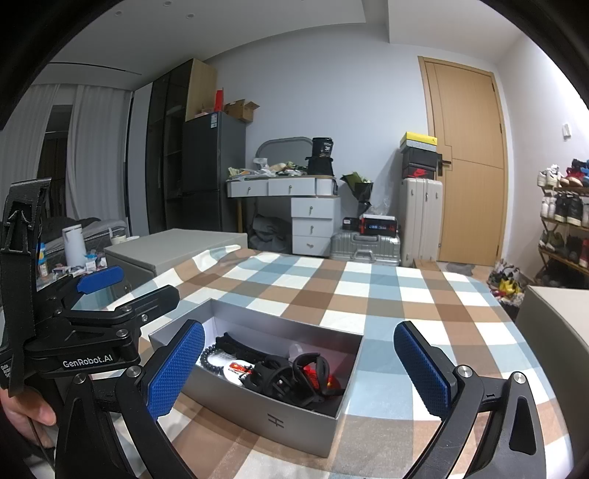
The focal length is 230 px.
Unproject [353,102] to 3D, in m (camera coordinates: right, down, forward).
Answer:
(0.509, -1.455, 1.760)

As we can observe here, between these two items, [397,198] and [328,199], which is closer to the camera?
[328,199]

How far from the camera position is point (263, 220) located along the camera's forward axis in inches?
82.76

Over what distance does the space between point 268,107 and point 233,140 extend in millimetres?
536

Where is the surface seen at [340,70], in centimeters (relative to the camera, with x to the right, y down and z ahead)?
(40.2, -185.6, 167.8)

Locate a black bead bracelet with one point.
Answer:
(207,353)

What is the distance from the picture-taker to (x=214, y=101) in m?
2.090

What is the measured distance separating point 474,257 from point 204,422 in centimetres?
245.4

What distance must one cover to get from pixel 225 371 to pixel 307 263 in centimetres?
40.2

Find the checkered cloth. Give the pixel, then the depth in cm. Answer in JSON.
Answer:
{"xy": [387, 294], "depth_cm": 40.1}

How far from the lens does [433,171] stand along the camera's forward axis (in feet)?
4.654

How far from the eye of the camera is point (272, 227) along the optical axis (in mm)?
2063

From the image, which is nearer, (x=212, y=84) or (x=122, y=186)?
(x=212, y=84)

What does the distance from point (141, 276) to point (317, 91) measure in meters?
2.238

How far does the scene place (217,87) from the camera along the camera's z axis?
2083 millimetres

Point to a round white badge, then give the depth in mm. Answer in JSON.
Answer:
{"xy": [237, 366], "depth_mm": 209}

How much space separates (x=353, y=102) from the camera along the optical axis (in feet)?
5.773

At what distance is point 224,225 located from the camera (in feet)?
6.634

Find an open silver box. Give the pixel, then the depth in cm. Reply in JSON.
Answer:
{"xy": [272, 416], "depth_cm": 12.6}

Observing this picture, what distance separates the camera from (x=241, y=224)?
2.115 m
